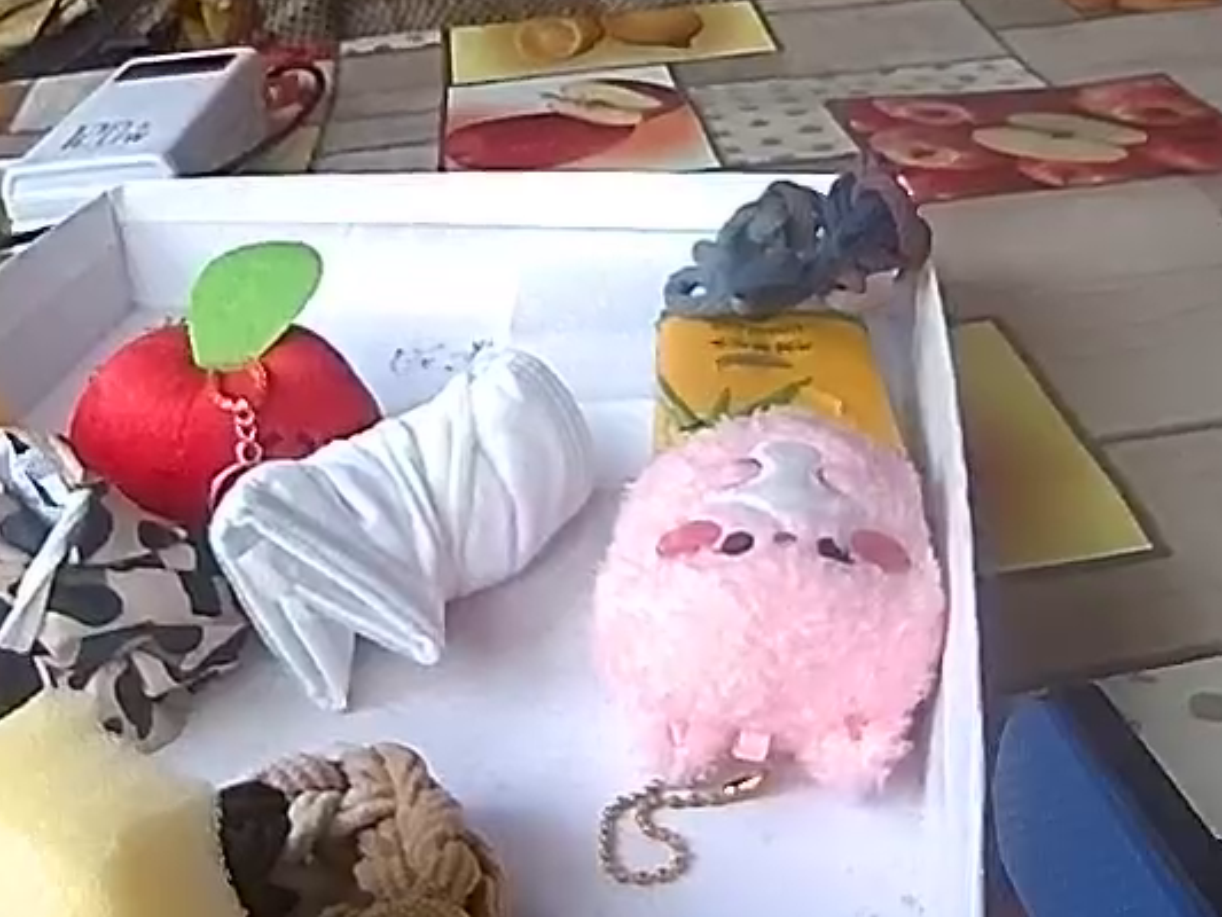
Moving the red plush apple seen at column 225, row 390 toward the fluffy pink toy: is that a move to the left or to the right in this view?
Answer: Right
Measured from the fluffy pink toy, is the red plush apple up or down in the camera frame?
Answer: Up
Is the gripper opening of 120 mm too narrow to fit around the fluffy pink toy? Yes or no?
Answer: No
